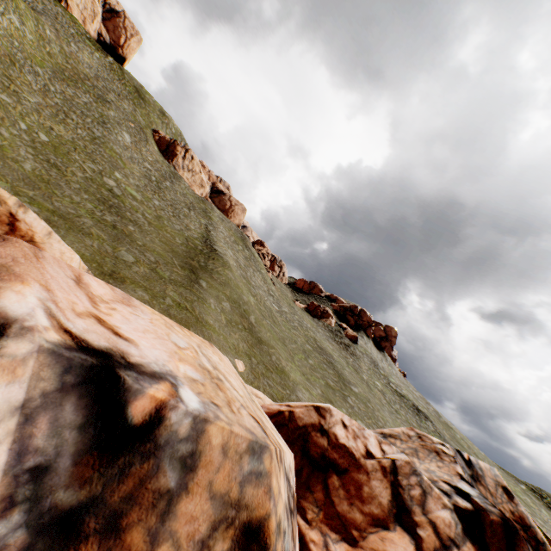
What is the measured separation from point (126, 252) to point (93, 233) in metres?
2.27

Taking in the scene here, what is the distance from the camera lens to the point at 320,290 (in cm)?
6950

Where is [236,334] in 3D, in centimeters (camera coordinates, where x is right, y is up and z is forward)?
(-304, -458, 2139)

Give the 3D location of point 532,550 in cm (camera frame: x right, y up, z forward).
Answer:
(861, -922, 923)

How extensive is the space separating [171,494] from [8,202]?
1343 cm

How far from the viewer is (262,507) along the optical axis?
3.40 metres

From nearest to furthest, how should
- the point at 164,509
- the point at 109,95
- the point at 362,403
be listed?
the point at 164,509 < the point at 362,403 < the point at 109,95

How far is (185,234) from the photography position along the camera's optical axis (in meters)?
31.7

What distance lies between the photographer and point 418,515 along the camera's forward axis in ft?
28.9

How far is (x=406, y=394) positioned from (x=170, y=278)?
149 feet

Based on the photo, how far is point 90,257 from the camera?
51.9ft

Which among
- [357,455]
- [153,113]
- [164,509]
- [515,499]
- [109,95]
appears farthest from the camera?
[153,113]

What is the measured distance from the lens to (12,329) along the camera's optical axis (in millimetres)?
2205

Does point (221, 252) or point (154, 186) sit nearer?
point (221, 252)

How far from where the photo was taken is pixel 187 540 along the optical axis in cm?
272

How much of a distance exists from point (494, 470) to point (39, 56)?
5479 cm

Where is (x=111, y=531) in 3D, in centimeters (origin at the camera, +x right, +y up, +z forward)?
(-139, -217, 233)

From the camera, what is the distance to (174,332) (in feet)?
18.0

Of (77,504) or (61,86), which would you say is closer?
(77,504)

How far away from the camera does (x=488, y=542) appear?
8.88 m

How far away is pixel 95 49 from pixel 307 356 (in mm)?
71275

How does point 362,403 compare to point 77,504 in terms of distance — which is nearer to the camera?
point 77,504

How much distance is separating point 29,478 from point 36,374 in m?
0.73
